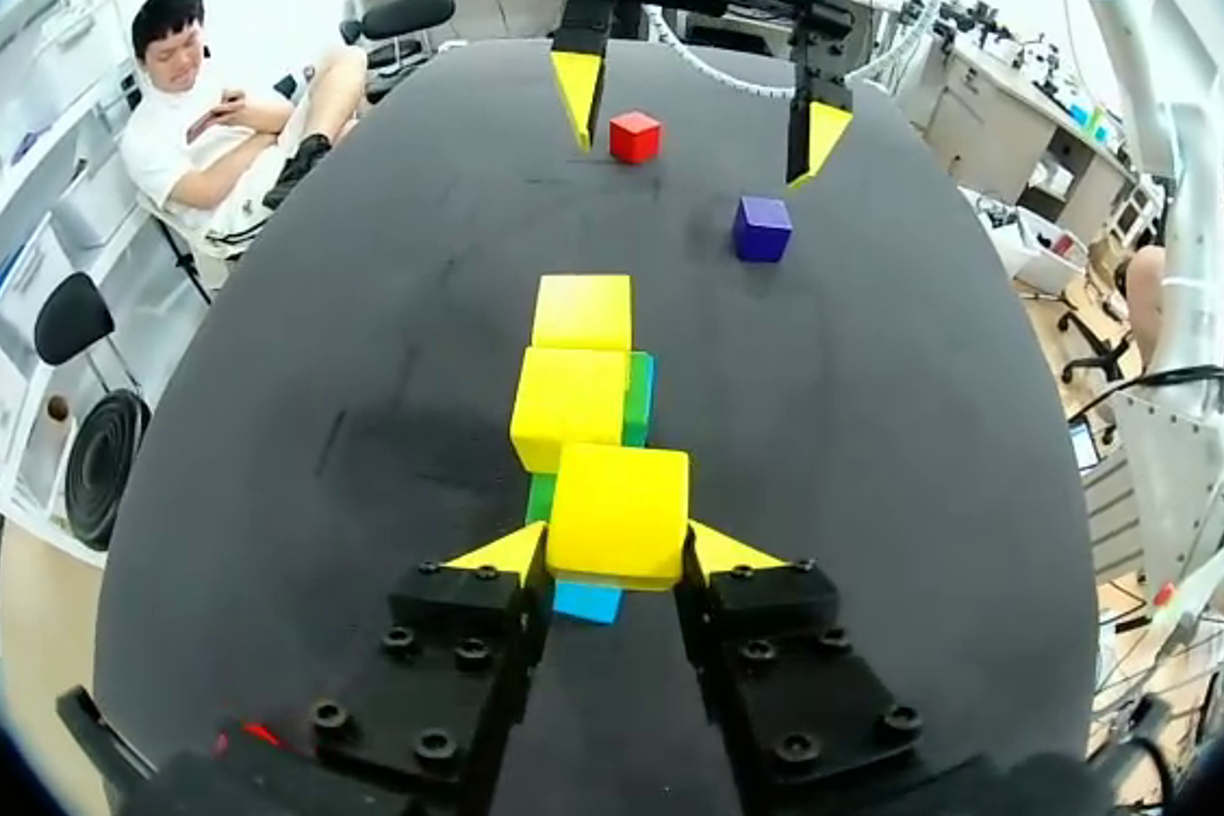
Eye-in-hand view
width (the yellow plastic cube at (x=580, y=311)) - 3cm
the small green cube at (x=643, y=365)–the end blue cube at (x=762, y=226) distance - 15cm
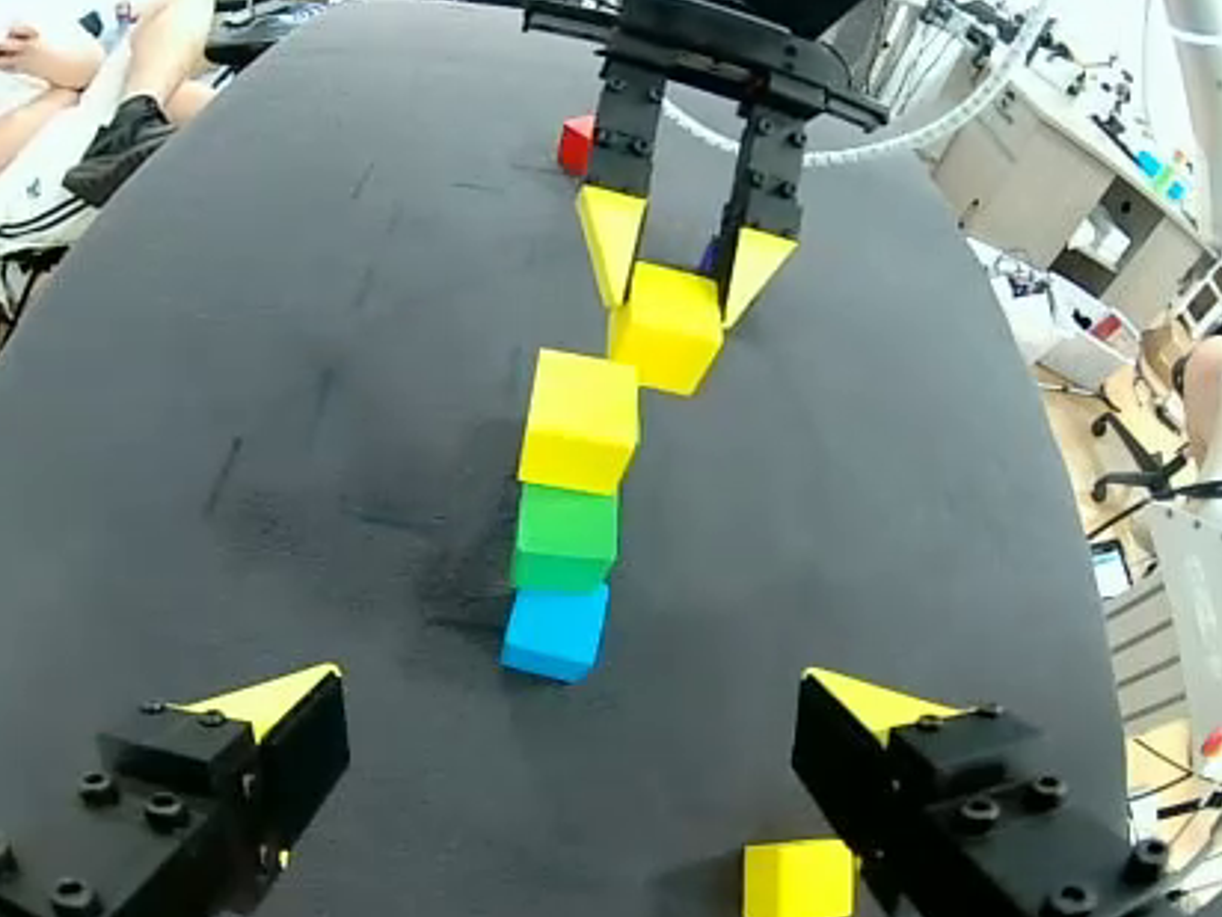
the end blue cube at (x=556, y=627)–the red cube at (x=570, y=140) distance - 32cm
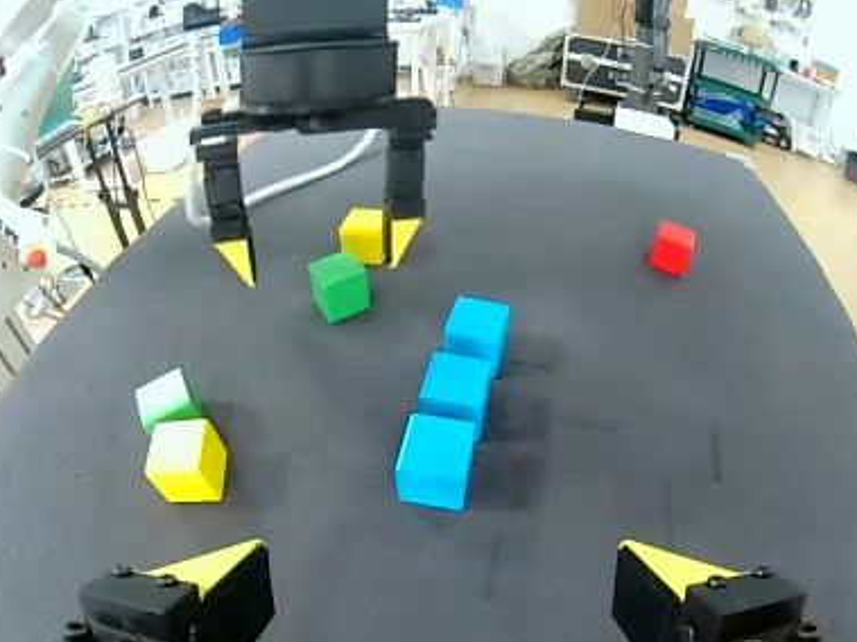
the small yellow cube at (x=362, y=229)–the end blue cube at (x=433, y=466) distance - 20cm
